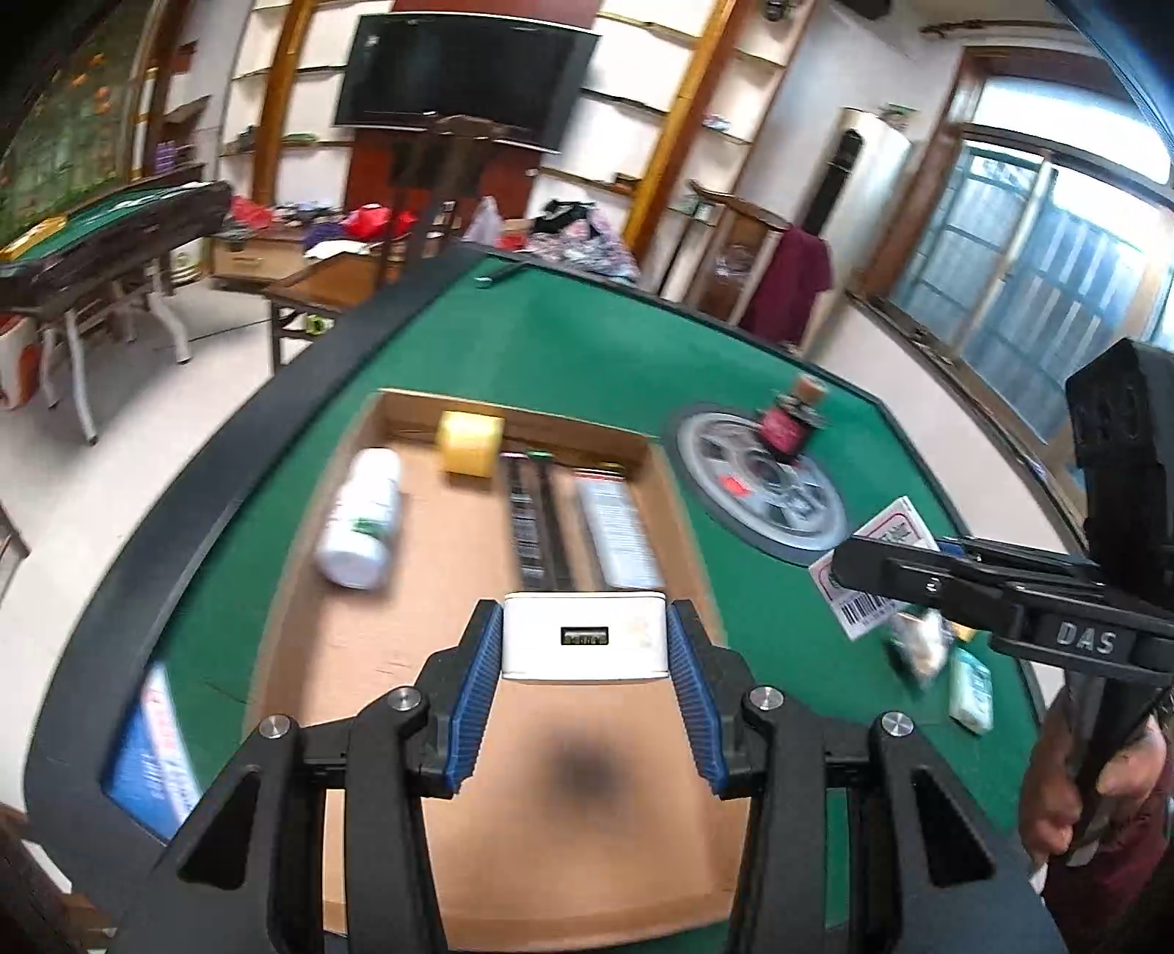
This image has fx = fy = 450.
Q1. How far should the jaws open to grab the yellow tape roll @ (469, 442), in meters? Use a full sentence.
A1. The width of the yellow tape roll @ (469, 442) is 0.04 m.

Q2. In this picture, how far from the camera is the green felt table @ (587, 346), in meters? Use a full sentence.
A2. The z-distance from the camera to the green felt table @ (587, 346) is 0.50 m.

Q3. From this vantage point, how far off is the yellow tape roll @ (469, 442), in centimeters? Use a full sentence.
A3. From the lens, the yellow tape roll @ (469, 442) is about 27 cm away.

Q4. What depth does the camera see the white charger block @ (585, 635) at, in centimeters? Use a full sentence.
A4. In camera coordinates, the white charger block @ (585, 635) has a depth of 11 cm.

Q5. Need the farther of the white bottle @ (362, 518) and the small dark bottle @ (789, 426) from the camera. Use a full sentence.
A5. In this photo, of the white bottle @ (362, 518) and the small dark bottle @ (789, 426), the more distant one is the small dark bottle.

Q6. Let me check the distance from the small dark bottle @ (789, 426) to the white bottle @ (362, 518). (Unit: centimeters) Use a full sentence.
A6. As the crow flies, the small dark bottle @ (789, 426) to the white bottle @ (362, 518) is 39 cm.

